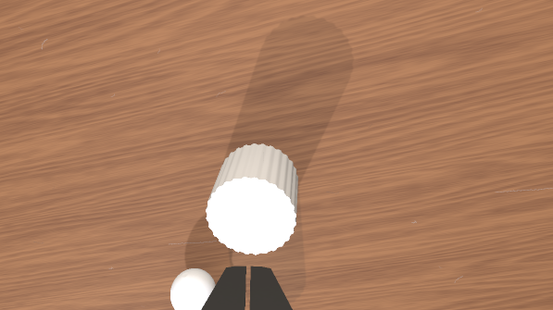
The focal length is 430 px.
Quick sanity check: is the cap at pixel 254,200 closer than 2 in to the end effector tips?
no

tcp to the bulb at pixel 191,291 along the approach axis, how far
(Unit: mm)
99 mm

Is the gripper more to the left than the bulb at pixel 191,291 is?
no

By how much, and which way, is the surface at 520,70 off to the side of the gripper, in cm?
right by 11.1 cm

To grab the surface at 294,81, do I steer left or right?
right

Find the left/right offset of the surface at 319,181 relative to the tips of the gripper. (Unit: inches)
right by 1.3 in

